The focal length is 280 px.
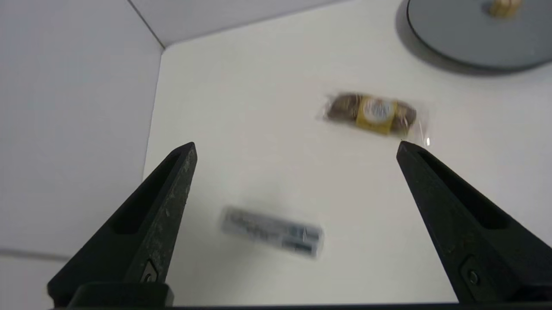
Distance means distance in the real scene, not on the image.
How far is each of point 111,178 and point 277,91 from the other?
0.861 ft

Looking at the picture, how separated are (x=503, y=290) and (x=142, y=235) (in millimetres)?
91

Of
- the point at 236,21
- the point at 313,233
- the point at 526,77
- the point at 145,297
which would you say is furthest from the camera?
the point at 236,21

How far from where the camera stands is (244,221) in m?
0.339

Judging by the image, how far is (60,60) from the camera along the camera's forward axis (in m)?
0.317

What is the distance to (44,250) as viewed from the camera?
26.7 cm

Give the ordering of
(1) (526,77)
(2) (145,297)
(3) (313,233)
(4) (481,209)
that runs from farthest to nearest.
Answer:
(1) (526,77), (3) (313,233), (4) (481,209), (2) (145,297)

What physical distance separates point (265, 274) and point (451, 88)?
0.336 m

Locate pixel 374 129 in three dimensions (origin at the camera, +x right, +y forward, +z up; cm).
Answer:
(12.9, 35.3, 3.0)

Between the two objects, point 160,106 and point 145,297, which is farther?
point 160,106

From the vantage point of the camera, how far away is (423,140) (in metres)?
0.343

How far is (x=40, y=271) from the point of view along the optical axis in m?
0.261

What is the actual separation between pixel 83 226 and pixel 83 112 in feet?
0.446

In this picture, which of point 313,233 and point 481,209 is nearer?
point 481,209

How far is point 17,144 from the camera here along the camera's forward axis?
0.260 m

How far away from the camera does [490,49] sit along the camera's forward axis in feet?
1.217

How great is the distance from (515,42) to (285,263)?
0.416 metres

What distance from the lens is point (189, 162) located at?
0.113 meters

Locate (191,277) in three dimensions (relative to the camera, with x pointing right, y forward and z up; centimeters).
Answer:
(-10.0, 33.7, -15.1)

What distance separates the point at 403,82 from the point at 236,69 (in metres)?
0.261

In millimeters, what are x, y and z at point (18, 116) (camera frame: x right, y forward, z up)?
(-244, 265, 35)

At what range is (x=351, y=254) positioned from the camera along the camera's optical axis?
0.306 metres
